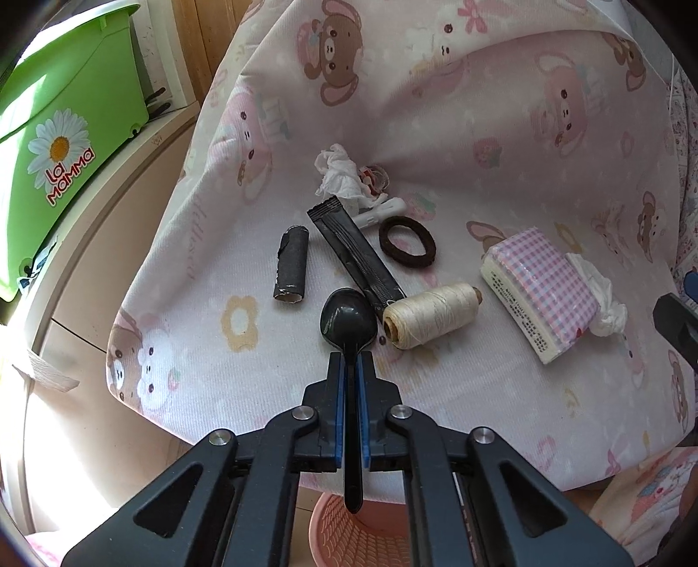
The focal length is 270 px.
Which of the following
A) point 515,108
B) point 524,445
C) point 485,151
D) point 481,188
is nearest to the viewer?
point 524,445

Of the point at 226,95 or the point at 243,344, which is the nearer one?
the point at 243,344

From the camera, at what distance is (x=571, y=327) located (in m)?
0.103

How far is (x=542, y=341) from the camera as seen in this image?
11.7 centimetres

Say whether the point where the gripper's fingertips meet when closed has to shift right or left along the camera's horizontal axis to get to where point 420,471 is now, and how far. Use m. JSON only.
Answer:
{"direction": "right", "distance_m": 0.019}

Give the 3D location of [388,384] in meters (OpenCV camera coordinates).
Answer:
(0.015, 0.035, 0.096)

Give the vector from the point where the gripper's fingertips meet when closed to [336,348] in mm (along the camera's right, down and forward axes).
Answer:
(-5, -6, 4)

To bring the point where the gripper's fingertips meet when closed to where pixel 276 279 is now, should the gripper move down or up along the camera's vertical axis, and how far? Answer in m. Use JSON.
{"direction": "up", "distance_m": 0.042}

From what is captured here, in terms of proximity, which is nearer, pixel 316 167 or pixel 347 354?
pixel 347 354

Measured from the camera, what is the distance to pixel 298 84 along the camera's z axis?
0.496 ft

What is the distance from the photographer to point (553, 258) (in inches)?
5.00

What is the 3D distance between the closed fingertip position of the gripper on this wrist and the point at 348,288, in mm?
39

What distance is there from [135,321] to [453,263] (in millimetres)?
208

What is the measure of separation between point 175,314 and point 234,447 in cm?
11.8

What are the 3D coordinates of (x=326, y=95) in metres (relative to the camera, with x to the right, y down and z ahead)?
(-0.016, -0.147, 0.162)

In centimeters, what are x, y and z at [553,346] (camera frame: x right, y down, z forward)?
(11.0, 2.9, 11.0)

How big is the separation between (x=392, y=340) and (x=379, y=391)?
37mm

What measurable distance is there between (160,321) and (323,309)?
0.359 feet

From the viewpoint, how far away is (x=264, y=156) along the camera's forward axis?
0.168 metres

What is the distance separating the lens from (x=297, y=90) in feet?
0.505

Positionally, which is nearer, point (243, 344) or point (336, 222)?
point (243, 344)

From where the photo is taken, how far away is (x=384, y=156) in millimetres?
191

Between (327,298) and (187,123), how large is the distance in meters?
0.457

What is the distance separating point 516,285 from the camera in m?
0.126

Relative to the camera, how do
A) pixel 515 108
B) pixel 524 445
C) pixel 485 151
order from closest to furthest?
pixel 524 445
pixel 515 108
pixel 485 151

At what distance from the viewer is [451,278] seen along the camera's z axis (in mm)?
155

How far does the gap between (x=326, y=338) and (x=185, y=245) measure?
10.2 cm
